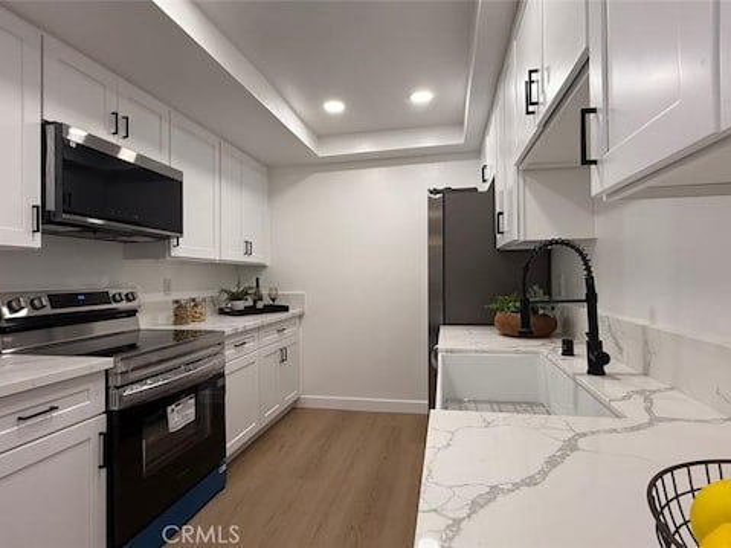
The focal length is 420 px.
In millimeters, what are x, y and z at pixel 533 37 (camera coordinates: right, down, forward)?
(562, -790, 1373)

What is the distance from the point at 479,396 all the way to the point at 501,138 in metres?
1.33

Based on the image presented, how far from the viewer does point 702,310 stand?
1020mm

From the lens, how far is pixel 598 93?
0.81m

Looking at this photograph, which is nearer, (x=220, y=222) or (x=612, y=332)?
(x=612, y=332)

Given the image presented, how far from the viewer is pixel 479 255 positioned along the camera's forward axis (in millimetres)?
2709

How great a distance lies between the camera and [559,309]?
2330 mm

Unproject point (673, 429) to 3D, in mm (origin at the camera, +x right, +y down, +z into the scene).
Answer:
(620, 313, 817)

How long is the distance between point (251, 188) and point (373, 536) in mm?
2677

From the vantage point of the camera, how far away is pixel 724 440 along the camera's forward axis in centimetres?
76

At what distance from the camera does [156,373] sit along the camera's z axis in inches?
71.2

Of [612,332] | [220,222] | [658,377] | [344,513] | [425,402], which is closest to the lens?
[658,377]

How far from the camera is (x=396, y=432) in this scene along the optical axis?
10.4ft

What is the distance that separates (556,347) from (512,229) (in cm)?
58

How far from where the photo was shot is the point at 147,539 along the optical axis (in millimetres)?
1724

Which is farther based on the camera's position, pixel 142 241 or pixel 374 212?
pixel 374 212

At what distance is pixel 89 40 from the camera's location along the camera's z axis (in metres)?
1.79

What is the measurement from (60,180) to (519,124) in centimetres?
183

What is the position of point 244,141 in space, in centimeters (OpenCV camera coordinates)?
(-89, -99, 313)

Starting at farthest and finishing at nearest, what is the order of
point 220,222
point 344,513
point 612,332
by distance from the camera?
1. point 220,222
2. point 344,513
3. point 612,332

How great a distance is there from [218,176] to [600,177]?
2.69 meters

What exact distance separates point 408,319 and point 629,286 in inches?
89.2

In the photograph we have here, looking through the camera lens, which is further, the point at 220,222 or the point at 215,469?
the point at 220,222
